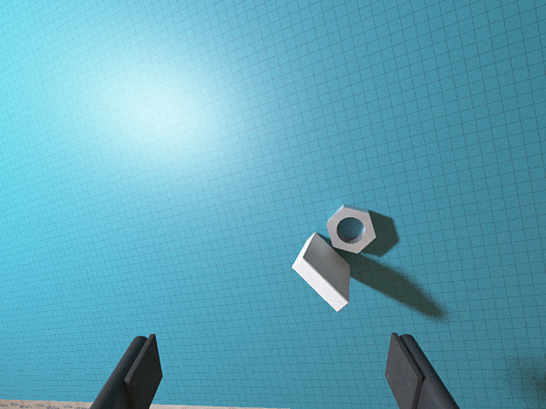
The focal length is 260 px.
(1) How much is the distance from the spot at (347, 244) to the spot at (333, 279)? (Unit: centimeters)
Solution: 4
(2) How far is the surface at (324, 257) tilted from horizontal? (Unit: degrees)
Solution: 90
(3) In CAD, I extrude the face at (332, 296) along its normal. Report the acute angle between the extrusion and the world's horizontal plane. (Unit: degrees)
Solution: 89
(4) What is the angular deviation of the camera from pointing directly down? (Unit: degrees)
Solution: 19
